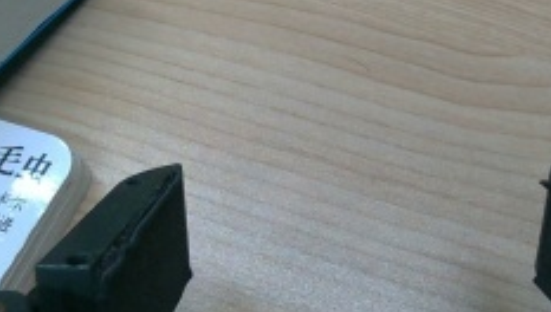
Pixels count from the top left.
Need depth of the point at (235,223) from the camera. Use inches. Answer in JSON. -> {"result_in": 5}
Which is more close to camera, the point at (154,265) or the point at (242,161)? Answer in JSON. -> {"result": "point at (154,265)"}
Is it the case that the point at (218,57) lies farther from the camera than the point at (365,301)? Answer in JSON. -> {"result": true}
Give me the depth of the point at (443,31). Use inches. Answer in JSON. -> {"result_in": 6}
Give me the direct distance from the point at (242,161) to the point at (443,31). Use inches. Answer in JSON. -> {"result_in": 3}
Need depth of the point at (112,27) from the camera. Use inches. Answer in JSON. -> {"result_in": 6}
